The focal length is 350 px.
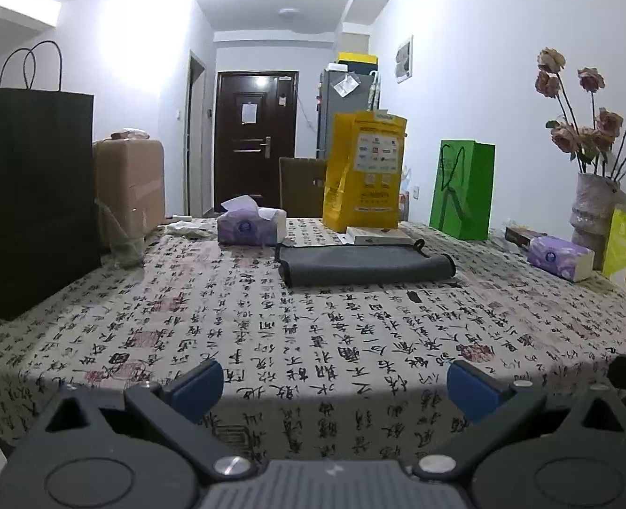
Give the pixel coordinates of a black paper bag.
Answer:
(27,199)

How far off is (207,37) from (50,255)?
4581mm

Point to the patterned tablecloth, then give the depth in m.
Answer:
(291, 335), 0.389 m

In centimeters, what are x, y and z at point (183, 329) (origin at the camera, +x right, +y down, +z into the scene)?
(-15.4, 8.7, 38.9)

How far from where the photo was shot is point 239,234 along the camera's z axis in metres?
0.732

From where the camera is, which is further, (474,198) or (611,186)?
(474,198)

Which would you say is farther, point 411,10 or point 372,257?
point 411,10

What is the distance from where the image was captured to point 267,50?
4.476 meters

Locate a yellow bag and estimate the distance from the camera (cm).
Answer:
(365, 170), 82.7 cm

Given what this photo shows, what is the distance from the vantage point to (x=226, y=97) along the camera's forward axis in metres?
4.663

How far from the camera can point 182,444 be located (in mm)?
62

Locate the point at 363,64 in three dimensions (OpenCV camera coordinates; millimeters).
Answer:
(480, -1962, 3201)

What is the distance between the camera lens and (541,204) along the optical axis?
1047 millimetres

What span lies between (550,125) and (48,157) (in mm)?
1051

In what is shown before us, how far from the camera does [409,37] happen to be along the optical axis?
228.0 centimetres

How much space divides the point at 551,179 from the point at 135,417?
50.64 inches

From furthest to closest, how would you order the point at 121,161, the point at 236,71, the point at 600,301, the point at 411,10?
the point at 236,71
the point at 411,10
the point at 121,161
the point at 600,301

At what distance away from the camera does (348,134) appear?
840 millimetres

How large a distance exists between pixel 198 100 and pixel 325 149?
6.538ft

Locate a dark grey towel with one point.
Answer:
[365, 267]

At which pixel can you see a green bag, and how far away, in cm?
(462, 189), 86.8 cm

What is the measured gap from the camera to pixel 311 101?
15.501 ft
